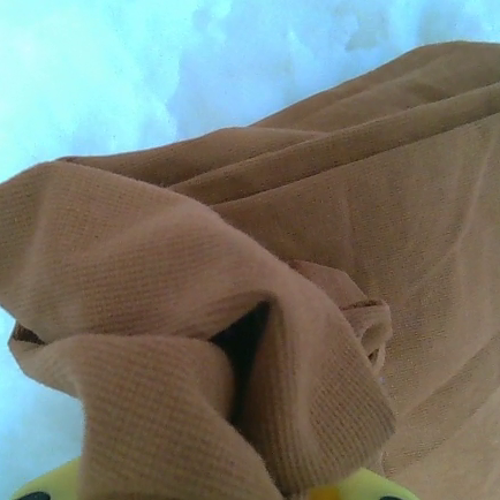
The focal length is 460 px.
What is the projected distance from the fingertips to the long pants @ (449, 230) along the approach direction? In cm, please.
Around 8.1cm.
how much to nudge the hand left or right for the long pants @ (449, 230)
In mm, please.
Right: 83mm.
